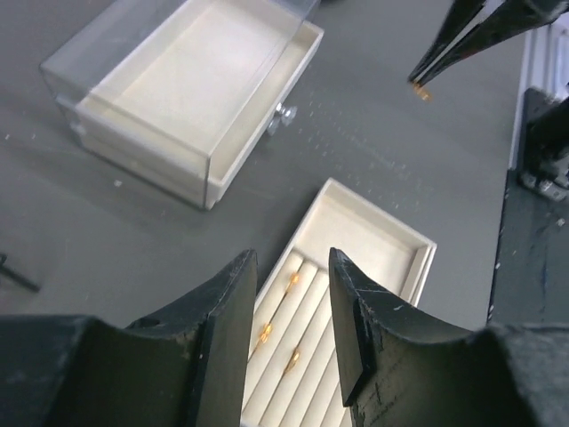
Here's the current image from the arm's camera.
how much farther the point at x=356, y=168 is than the point at x=41, y=197: 101 mm.
straight-line distance the point at x=8, y=208 to the point at x=252, y=264: 278 mm.
the point at x=377, y=76 depth value: 475 mm.
measured depth of the point at x=100, y=125: 274 mm.
the point at x=8, y=208 camera distance: 294 mm.
the point at x=252, y=264 depth from viewpoint: 135 mm.
the point at x=204, y=308 depth value: 86 mm.
